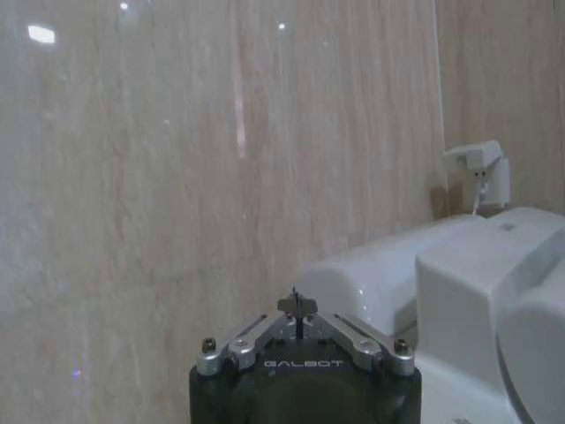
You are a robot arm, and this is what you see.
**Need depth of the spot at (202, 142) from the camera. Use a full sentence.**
In camera coordinates, the spot at (202, 142) has a depth of 40.4cm.

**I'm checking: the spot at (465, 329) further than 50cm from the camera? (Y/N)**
N

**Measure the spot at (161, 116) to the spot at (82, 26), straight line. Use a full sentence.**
The 3D distance between the spot at (161, 116) and the spot at (82, 26) comes to 10.8cm.

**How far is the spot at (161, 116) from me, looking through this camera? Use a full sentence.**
In camera coordinates, the spot at (161, 116) has a depth of 37.2cm.

